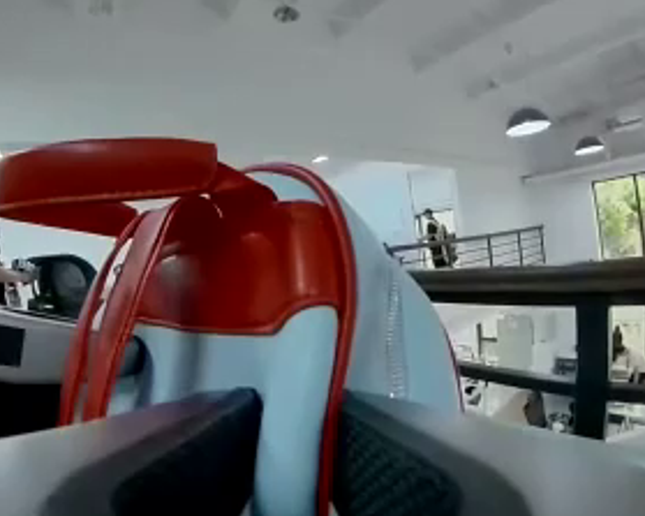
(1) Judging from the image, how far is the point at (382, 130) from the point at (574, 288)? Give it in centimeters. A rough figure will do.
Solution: 451 cm
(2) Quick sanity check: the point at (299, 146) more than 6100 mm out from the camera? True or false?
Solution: false
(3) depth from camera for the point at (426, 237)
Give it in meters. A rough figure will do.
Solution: 6.61 m
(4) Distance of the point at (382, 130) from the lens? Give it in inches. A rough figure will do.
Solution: 185 in
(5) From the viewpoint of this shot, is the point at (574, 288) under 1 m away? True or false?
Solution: true
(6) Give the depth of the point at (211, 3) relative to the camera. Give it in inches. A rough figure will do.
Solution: 117 in
